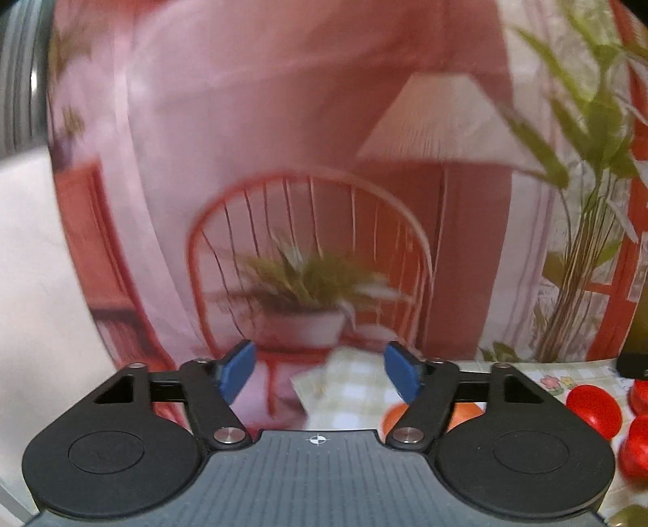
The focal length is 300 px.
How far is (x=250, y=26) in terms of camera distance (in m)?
0.295

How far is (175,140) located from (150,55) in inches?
6.11

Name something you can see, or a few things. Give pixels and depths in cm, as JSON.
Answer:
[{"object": "printed backdrop", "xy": [284, 141], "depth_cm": 37.1}]

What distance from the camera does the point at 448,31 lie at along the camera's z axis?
26.4cm

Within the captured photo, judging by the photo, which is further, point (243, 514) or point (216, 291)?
point (216, 291)

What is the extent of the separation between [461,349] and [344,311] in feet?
0.816

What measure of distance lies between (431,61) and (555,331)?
1.737ft

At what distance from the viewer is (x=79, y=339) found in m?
0.617

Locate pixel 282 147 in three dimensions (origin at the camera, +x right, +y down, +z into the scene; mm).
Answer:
(-46, -168, 376)

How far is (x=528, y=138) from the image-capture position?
0.313 metres

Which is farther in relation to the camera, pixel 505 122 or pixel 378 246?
pixel 378 246

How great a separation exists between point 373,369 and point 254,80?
19.40 inches

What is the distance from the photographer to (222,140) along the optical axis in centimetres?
37.8

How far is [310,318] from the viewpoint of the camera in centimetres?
53.8

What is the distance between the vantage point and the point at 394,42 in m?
0.287

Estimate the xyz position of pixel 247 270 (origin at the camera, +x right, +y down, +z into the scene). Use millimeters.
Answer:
(-115, -5, 487)

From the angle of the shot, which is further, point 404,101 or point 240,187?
point 240,187

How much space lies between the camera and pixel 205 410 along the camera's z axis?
0.069 m
